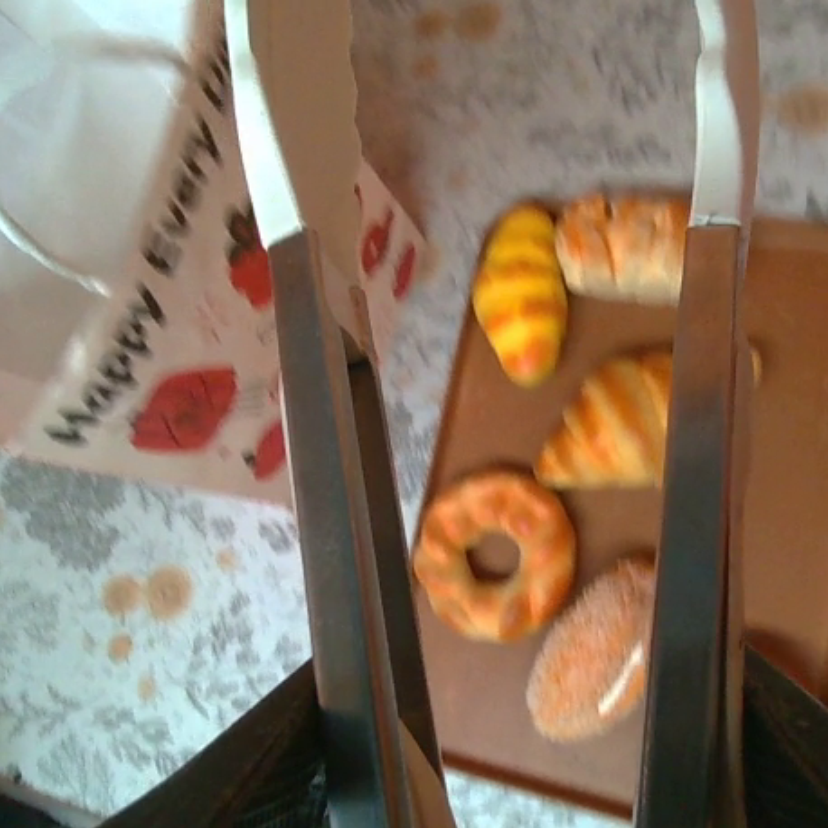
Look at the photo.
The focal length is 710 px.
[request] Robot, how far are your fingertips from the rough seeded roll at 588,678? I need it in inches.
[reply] 12.1 inches
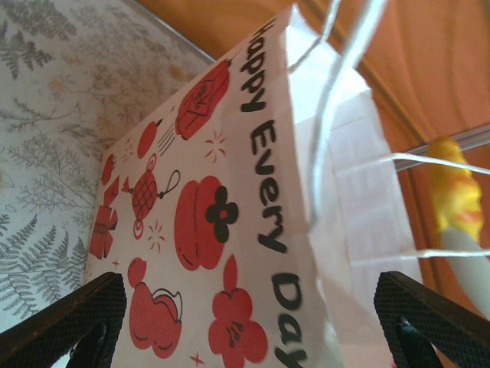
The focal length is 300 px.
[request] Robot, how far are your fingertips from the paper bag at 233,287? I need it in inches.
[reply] 2.3 inches
